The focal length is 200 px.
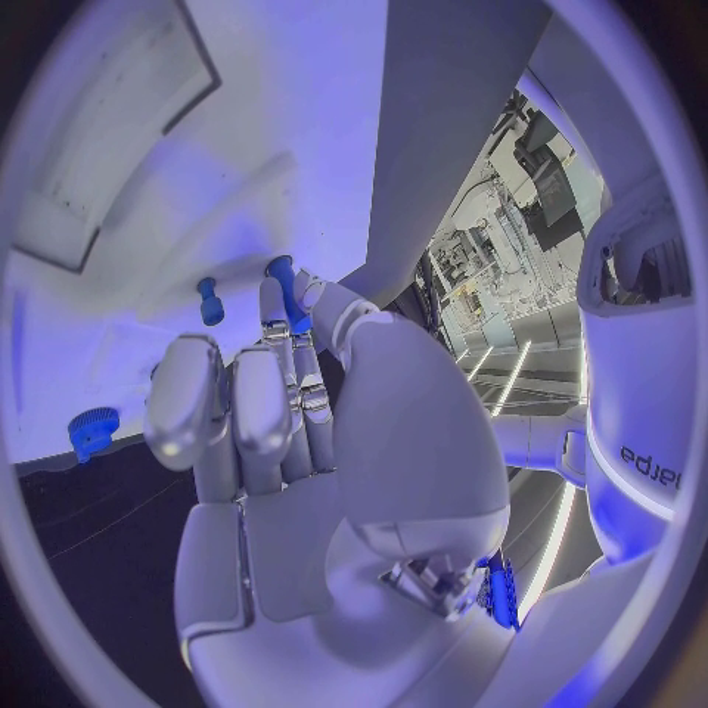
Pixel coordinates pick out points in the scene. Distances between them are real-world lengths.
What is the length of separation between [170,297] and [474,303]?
394.6 centimetres

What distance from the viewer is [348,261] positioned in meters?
0.210

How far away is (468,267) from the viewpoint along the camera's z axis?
125.44 inches

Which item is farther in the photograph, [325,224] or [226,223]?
[325,224]

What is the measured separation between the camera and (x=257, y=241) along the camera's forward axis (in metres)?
0.103

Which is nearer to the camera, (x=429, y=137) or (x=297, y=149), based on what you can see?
(x=297, y=149)

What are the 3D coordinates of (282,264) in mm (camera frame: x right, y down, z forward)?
(-42, -47, 123)

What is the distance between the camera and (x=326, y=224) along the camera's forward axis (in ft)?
0.436

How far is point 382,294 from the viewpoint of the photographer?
0.459m

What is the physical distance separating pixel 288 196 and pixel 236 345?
0.152m

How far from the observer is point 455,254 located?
3391mm

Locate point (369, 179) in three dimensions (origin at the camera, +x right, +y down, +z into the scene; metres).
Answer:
(0.016, -0.094, 0.115)

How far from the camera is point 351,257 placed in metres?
0.204

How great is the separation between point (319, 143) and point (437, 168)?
0.131 meters

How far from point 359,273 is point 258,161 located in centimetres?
20.3

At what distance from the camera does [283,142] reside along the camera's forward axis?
0.211ft

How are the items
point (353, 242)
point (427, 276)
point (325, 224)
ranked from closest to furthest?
1. point (325, 224)
2. point (353, 242)
3. point (427, 276)

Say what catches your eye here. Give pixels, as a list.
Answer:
- blue peg [286, 295]
